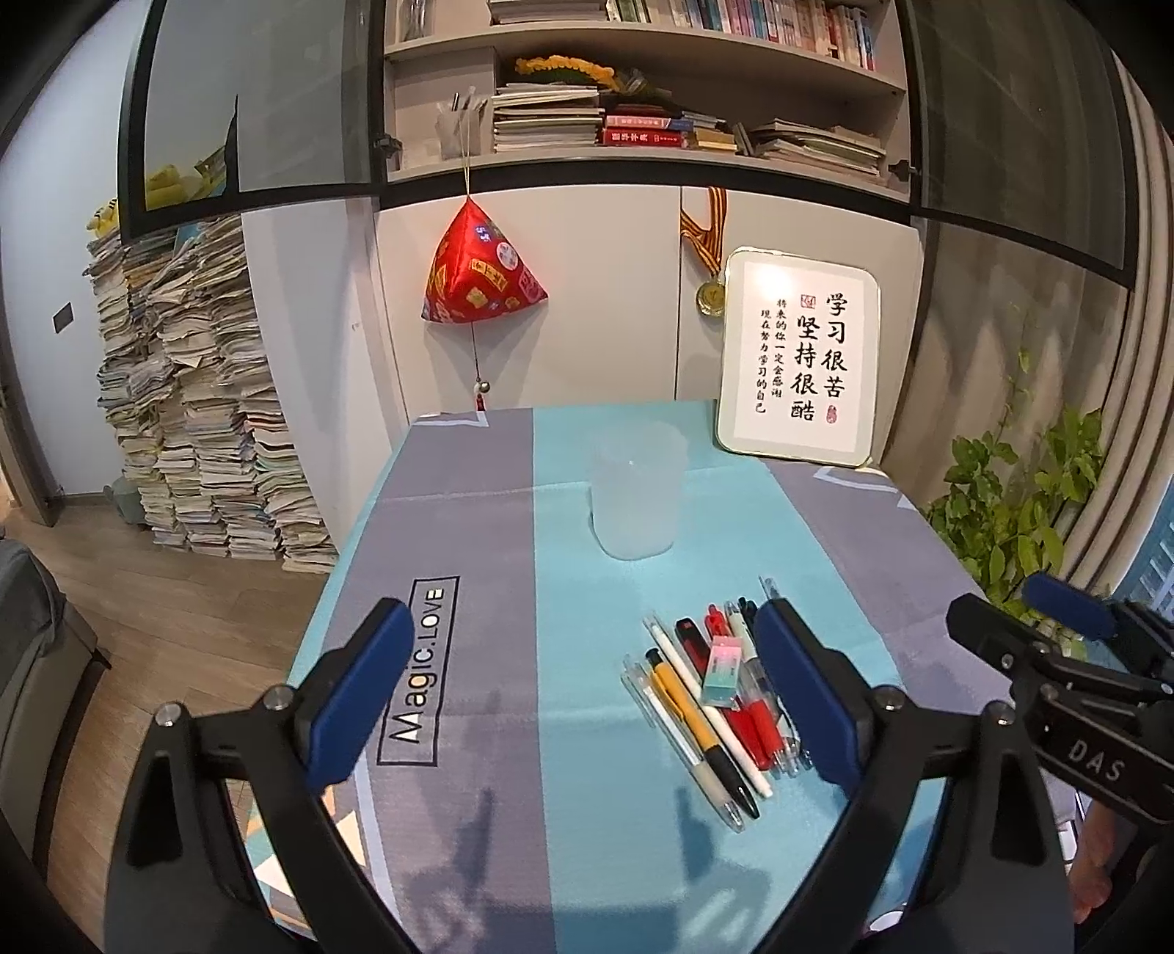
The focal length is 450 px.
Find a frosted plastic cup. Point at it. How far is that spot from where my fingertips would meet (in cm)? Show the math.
Where the fingertips would meet: pixel (589, 596), depth ≈ 13.1 cm
Frosted plastic cup: pixel (633, 518), depth ≈ 34.1 cm
Ahead = object depth − fingertip depth = 34.1 − 13.1 = 21.0 cm
Right of the fingertips ≈ 3.3 cm
Down from the fingertips ≈ -0.5 cm
Distance = √(ahead² + right² + down²) = √(21.0² + 3.3² + (-0.5)²) = 21.3 cm
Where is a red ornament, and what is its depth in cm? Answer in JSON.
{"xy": [478, 279], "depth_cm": 56.5}
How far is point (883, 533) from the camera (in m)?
0.371
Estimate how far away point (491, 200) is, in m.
0.617
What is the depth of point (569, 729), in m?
0.240
